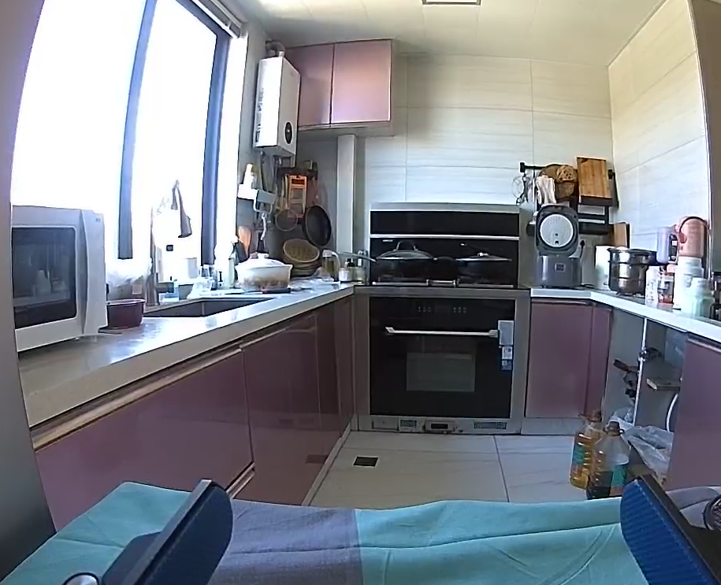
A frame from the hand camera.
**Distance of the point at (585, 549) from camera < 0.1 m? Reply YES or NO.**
NO

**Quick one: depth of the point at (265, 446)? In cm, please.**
Its depth is about 124.4 cm.

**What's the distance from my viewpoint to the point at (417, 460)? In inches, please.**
Somewhere near 82.2 in.

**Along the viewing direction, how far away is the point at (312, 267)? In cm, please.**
The depth is 276.4 cm.

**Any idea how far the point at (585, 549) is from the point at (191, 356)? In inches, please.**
Just about 30.0 in.

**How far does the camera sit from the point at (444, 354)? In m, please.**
Looks like 2.358 m.

